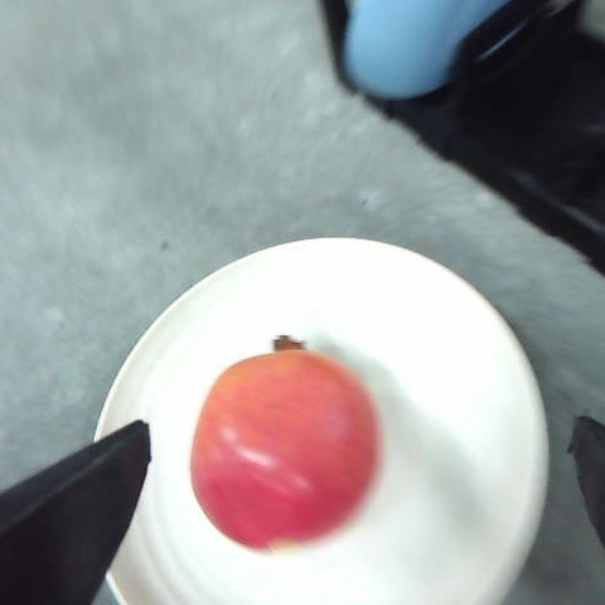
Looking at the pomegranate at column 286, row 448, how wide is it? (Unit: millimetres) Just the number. 72
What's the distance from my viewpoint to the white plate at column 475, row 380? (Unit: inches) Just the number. 10.2
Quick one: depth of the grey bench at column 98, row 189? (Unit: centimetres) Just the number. 36.8
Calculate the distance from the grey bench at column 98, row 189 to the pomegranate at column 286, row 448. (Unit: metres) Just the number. 0.249
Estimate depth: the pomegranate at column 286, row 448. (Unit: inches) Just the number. 8.1
